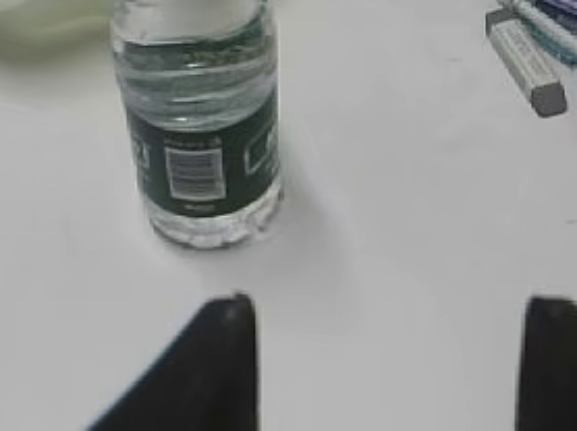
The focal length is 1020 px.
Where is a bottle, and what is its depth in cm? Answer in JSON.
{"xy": [189, 30], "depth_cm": 33.1}
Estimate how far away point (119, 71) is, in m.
0.350
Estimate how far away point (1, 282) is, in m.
0.405
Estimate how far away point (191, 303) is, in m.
0.402
